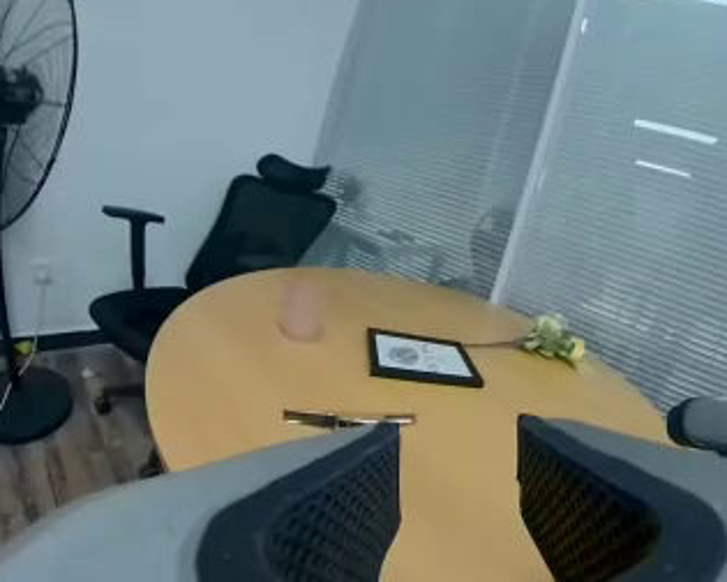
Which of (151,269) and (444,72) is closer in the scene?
(444,72)

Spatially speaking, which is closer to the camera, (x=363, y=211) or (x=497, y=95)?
(x=497, y=95)

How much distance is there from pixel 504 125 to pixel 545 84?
0.20m

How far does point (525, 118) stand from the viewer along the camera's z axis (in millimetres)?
964

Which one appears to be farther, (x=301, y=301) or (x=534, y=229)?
(x=534, y=229)

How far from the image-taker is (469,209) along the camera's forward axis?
1148 millimetres

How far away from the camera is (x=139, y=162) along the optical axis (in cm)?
131.9

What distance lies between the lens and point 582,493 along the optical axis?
0.06m

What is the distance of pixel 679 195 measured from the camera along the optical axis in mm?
672

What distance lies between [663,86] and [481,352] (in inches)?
36.19

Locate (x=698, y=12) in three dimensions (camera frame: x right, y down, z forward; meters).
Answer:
(0.927, -0.804, 0.513)

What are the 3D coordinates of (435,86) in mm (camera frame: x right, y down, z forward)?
(251, -790, 1186)

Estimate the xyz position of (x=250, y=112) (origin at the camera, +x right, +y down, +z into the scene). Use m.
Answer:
(-0.536, -0.785, 1.459)

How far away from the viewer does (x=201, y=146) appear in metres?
1.42

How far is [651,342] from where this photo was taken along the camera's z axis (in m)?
0.77

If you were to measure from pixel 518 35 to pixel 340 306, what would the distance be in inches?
42.65

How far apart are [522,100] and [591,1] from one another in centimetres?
42.1

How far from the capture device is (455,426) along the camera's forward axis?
0.48m

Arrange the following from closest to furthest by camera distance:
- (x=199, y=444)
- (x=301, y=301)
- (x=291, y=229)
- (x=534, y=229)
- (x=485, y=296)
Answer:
(x=199, y=444)
(x=301, y=301)
(x=534, y=229)
(x=485, y=296)
(x=291, y=229)

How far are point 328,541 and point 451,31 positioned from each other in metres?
1.52

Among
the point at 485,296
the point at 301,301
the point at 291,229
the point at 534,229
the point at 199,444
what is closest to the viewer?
the point at 199,444

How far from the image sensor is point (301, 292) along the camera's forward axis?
60.1 centimetres

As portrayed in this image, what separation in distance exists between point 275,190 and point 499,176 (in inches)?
37.06
